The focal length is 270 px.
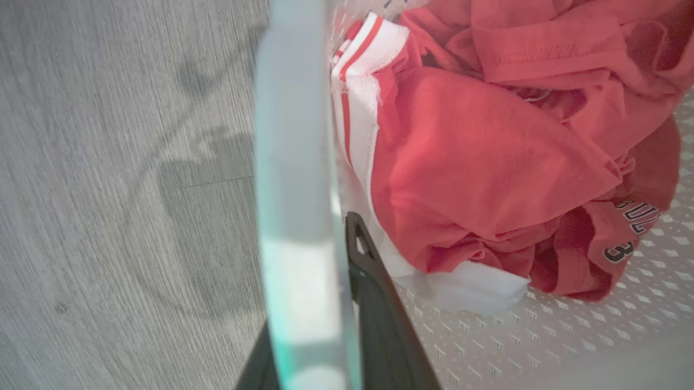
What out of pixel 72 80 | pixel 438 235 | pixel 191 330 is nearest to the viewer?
pixel 438 235

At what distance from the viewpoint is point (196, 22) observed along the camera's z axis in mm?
185

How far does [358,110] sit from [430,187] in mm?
59

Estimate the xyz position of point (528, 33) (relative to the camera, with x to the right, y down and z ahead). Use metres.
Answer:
(0.083, -0.071, 0.118)

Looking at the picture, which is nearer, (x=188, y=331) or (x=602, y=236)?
(x=602, y=236)

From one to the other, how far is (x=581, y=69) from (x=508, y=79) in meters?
0.035

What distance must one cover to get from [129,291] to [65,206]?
8.3 centimetres

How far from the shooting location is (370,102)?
0.111m

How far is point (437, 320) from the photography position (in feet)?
0.557

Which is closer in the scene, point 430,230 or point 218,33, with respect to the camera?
point 430,230

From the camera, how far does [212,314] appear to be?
9.16 inches

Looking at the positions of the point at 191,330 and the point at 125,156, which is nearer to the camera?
the point at 125,156

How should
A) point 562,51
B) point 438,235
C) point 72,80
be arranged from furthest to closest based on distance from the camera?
point 72,80
point 438,235
point 562,51

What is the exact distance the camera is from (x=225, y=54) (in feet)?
0.632

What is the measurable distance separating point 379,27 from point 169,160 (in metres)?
0.182

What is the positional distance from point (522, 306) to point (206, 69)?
0.905 feet

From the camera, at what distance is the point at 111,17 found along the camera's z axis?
17.6cm

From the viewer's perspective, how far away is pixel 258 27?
194 mm

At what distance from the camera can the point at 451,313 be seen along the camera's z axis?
0.566 feet

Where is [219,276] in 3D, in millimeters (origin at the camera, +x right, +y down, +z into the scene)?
(-110, 78, 229)

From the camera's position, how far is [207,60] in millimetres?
192

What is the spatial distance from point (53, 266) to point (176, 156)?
0.136 m

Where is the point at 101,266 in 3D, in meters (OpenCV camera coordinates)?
(-0.199, 0.064, 0.208)
